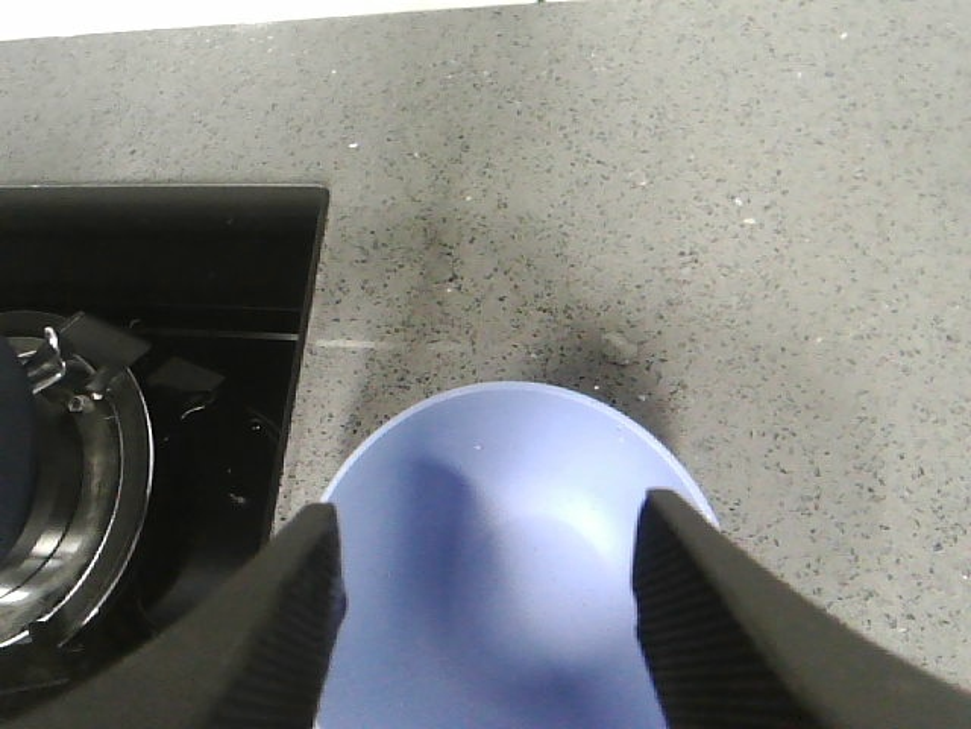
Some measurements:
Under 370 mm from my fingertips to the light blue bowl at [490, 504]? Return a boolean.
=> True
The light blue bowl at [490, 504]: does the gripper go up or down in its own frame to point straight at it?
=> Down
